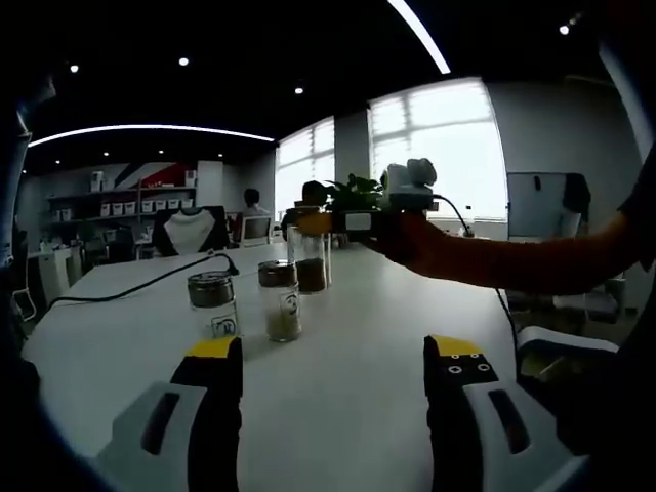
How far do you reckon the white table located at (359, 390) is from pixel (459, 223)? I'd say 236.7 cm.
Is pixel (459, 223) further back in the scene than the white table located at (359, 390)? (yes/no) Yes.
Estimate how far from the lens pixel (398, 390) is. Roughly 14.0 cm from the viewpoint.
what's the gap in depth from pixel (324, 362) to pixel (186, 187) Pixel (186, 187) is farther by 363.0 cm.
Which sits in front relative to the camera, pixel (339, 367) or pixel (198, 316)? Pixel (198, 316) sits closer.
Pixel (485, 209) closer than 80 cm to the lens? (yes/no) No.
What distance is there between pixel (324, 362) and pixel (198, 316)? My estimate is 12.4 cm.
